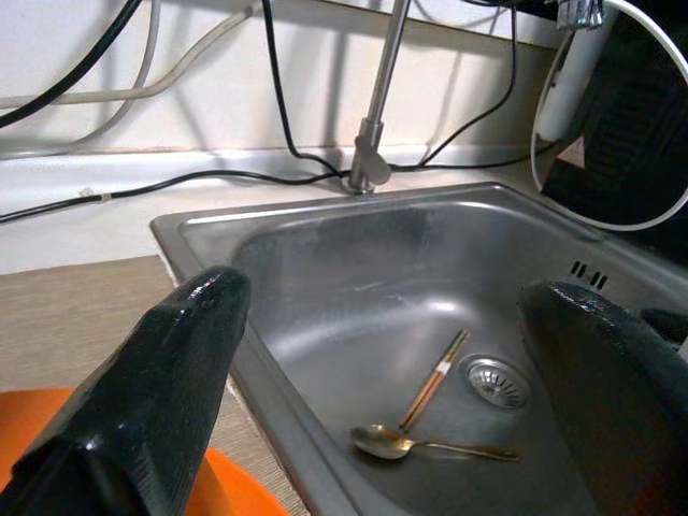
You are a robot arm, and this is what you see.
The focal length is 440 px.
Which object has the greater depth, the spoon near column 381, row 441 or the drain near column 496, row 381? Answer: It's the drain.
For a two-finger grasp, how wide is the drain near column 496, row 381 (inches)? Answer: Best guess: 3.3 in.
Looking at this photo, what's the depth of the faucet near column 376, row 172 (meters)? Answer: It's roughly 0.525 m from the lens.
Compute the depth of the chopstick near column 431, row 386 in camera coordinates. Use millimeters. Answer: It's about 563 mm away.
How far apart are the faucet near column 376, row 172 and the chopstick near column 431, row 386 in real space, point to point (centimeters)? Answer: Roughly 28.2 cm.
